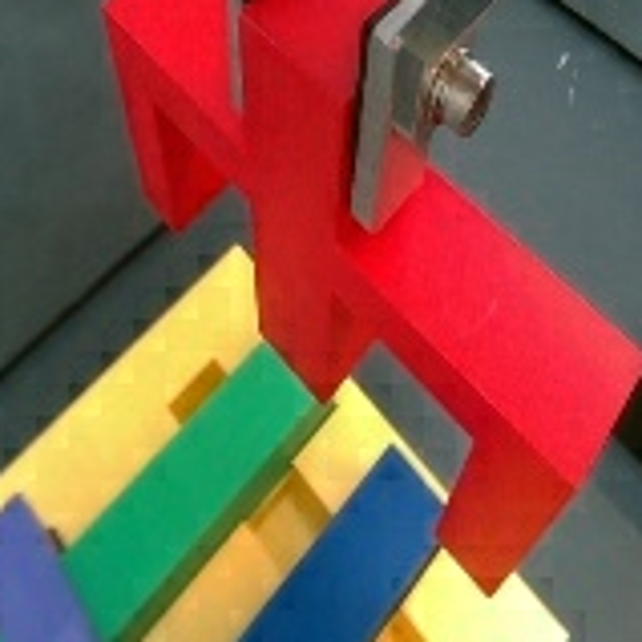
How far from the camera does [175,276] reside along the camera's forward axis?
0.43 metres

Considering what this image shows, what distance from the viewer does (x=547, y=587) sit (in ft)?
1.18

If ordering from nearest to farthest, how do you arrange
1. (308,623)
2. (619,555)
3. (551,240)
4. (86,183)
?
1. (308,623)
2. (619,555)
3. (86,183)
4. (551,240)

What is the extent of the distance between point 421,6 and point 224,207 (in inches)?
14.22

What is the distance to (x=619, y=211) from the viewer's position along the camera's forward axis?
463 millimetres

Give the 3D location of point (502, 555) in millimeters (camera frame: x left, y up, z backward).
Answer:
(-45, -44, -164)

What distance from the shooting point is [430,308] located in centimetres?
14.0

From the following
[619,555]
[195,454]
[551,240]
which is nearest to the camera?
[195,454]

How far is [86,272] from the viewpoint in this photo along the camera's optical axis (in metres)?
0.41

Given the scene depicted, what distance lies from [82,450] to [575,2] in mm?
479

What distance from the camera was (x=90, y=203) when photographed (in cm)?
41.2

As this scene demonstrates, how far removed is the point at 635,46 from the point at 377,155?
1.608 ft

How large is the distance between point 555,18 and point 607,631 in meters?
0.38

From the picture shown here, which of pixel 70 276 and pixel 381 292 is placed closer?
pixel 381 292

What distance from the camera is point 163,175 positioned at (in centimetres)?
20.8

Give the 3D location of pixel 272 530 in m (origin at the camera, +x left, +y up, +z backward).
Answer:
(0.025, -0.080, -0.328)

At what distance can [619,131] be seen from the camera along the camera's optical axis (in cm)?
49.5

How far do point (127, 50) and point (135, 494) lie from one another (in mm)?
163

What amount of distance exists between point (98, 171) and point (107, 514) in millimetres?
198

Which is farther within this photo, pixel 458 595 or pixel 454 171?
pixel 454 171

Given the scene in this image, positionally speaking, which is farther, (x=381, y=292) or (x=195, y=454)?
(x=195, y=454)

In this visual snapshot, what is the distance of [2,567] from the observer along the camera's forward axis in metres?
0.26

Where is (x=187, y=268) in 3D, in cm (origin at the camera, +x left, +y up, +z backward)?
(9.3, 2.8, -43.6)
